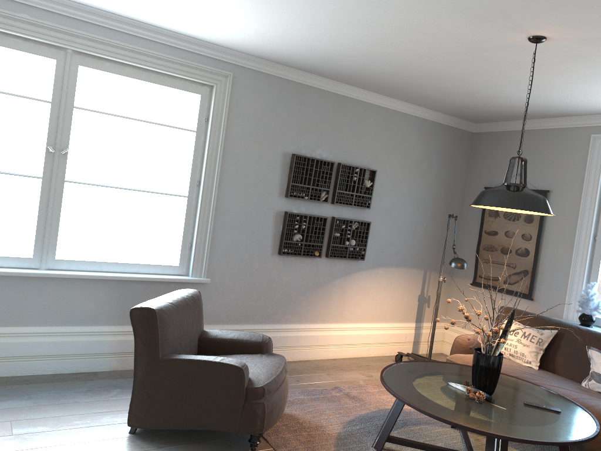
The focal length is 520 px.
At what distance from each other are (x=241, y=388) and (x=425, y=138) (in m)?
3.77

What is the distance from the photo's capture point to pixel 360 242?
5.37 m

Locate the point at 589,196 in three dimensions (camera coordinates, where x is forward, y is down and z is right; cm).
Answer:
(494, -24, 274)

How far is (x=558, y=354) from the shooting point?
4.40 m

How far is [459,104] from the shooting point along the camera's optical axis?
17.2 ft

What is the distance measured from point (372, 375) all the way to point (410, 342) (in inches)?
43.9

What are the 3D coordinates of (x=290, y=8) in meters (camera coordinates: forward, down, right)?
(3.28, -1.35, -0.06)

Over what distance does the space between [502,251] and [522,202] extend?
279 cm

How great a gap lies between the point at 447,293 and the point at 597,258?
5.81ft

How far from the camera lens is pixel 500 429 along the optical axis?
2.75 meters

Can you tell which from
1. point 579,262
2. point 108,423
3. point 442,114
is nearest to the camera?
point 108,423

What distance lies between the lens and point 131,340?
13.9ft

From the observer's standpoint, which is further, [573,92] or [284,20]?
[573,92]

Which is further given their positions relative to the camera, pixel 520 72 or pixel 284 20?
pixel 520 72

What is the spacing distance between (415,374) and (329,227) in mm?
2005

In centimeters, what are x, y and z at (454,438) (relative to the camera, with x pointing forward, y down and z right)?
(373, 155, 110)

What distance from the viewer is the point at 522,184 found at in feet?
10.5

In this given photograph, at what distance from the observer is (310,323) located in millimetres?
5206

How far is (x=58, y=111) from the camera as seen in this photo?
385 centimetres

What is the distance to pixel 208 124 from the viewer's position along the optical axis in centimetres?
447

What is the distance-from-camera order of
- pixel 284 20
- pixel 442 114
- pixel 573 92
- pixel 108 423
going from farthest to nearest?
pixel 442 114 > pixel 573 92 > pixel 284 20 > pixel 108 423

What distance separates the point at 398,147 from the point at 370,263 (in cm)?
128

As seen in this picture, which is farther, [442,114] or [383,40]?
[442,114]
